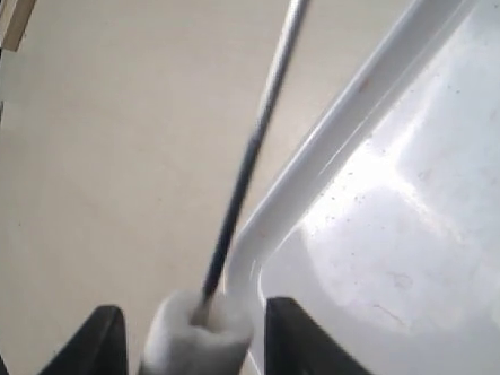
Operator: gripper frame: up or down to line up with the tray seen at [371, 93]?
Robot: Up
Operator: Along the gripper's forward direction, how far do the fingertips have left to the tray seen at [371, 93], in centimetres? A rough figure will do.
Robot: 12 centimetres
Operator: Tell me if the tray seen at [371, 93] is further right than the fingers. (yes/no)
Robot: Yes
